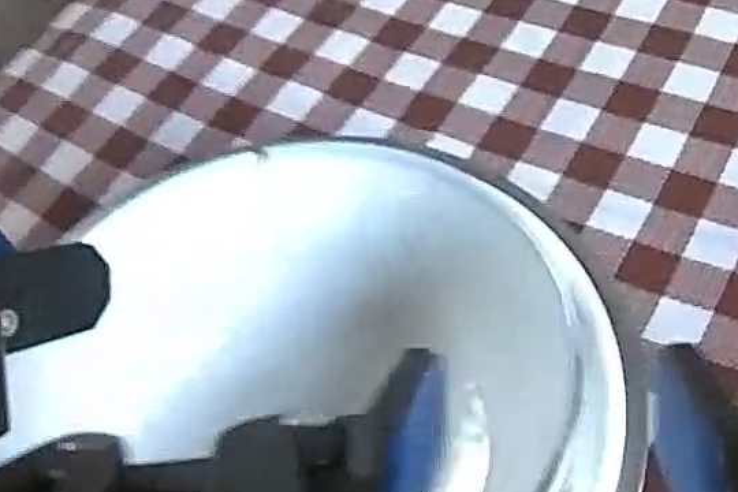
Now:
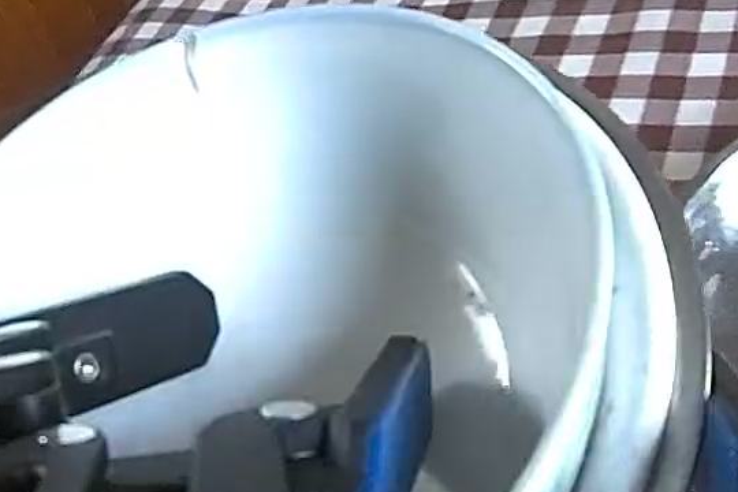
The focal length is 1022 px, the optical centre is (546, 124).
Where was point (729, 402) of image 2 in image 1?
on the gripper
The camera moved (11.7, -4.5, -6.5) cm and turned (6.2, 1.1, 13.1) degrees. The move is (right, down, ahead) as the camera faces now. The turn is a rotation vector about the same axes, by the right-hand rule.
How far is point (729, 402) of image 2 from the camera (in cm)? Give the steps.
Same point in image 1: it moves with the camera, so can't triangulate
Estimated depth ≈ 11.0 cm
